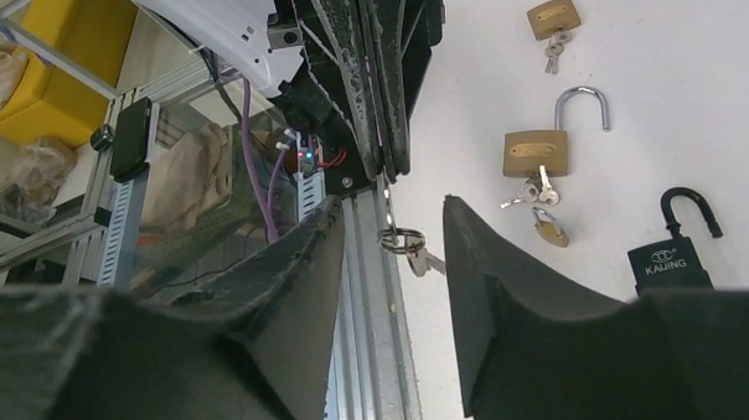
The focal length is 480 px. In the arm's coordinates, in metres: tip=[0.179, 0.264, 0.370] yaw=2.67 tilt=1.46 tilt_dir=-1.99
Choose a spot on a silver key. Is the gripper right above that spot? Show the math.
Silver key: pixel (549, 196)
Spot straight below the gripper: (563, 365)
Error right in the image ~ 0.015 m (measured parallel to the ground, though from here the point appears left of the landing spot)
Error up in the image ~ 0.160 m
Image right, in the arm's axes = (cos(yaw), sin(yaw)) = (cos(2.67), sin(2.67)) = (-0.891, 0.454)
Image up, in the arm's axes = (-sin(yaw), cos(yaw)) = (-0.454, -0.891)
Move = error right * image right + error up * image up = 0.015 * (-0.891, 0.454) + 0.160 * (-0.454, -0.891) = (-0.086, -0.136) m
New position = tip + move = (0.179, 0.264) + (-0.086, -0.136) = (0.093, 0.128) m
Length of the move = sqrt((-0.086)**2 + (-0.136)**2) = 0.161 m
Lined up (within 0.02 m)? 0.161 >= 0.02, so no
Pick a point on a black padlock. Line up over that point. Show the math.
Black padlock: pixel (665, 264)
Spot straight below the gripper: (563, 365)
Error right in the image ~ 0.100 m
Error up in the image ~ 0.070 m
Image right, in the arm's axes = (cos(yaw), sin(yaw)) = (cos(2.67), sin(2.67)) = (-0.891, 0.454)
Image up, in the arm's axes = (-sin(yaw), cos(yaw)) = (-0.454, -0.891)
Move = error right * image right + error up * image up = 0.100 * (-0.891, 0.454) + 0.070 * (-0.454, -0.891) = (-0.121, -0.017) m
New position = tip + move = (0.179, 0.264) + (-0.121, -0.017) = (0.058, 0.247) m
Length of the move = sqrt((-0.121)**2 + (-0.017)**2) = 0.122 m
Lined up already (within 0.02 m)? 0.122 >= 0.02, so no
